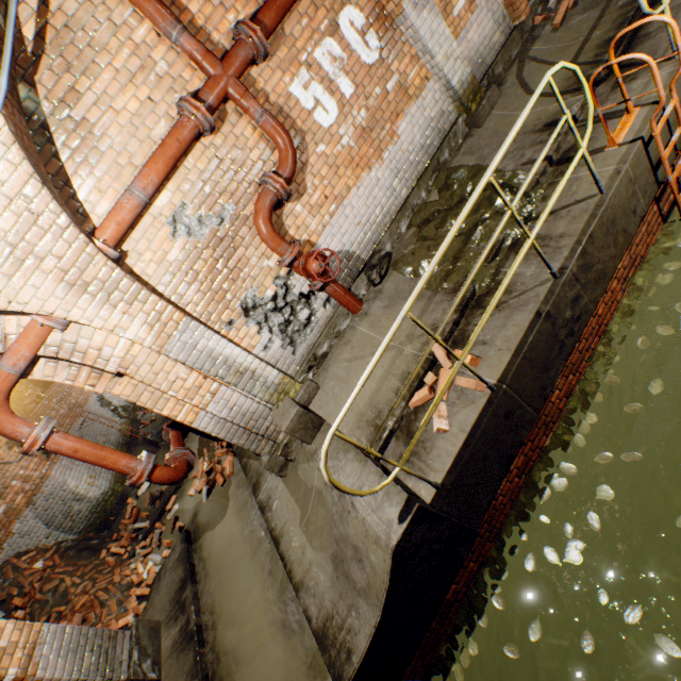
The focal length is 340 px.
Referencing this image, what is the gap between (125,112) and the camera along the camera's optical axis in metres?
3.27

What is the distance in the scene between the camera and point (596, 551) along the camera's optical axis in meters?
4.83

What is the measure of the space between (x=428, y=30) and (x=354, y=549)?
616cm

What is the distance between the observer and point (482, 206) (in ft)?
14.0

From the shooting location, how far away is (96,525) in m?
8.49

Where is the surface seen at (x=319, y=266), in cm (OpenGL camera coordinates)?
(-23, 84, -386)

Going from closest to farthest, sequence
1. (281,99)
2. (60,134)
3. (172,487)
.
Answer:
(60,134)
(281,99)
(172,487)

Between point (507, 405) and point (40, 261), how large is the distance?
4238 millimetres

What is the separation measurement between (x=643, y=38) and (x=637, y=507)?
20.6 feet

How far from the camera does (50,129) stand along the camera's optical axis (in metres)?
3.05

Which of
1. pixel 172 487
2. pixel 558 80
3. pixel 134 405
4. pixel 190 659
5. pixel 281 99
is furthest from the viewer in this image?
pixel 134 405

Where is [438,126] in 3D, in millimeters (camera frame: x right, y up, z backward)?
(1434, 3124, -4961)

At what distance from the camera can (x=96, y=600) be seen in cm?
658

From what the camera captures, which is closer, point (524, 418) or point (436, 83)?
point (524, 418)

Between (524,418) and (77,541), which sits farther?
(77,541)

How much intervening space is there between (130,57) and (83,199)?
140 cm

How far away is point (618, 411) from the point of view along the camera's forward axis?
14.3ft

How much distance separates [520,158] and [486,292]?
6.63ft

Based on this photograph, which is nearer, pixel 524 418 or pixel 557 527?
pixel 524 418

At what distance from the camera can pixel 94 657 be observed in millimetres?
4336

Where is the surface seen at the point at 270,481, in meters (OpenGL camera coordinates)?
(-1.03, -2.09, -5.05)

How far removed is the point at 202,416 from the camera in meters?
4.19

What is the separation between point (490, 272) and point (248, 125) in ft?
10.4
